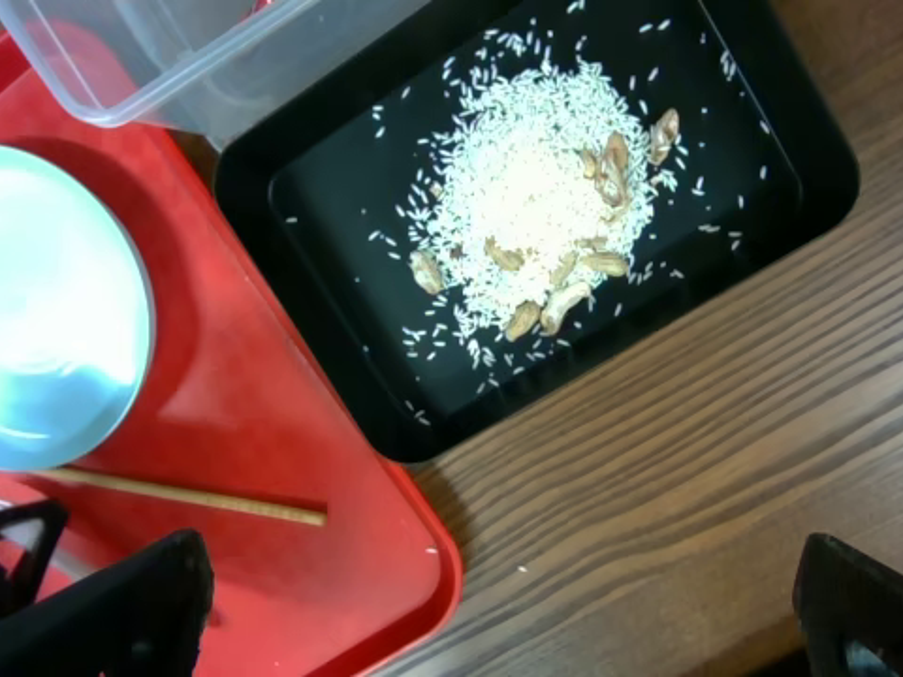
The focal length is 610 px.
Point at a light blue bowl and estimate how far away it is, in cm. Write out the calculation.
Pixel: (29, 294)
Edges: (30, 155), (30, 469)
Size in the image = 469 - 155 = 314 px
True size ≈ 18.0 cm
Distance from the camera = focal length × true size / size in the image = 610 × 18.0 / 314 = 35.0 cm
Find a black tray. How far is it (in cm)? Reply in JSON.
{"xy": [309, 172], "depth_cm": 33.5}
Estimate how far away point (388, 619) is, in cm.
36.9
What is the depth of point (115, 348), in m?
0.353
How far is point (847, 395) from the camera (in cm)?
33.1
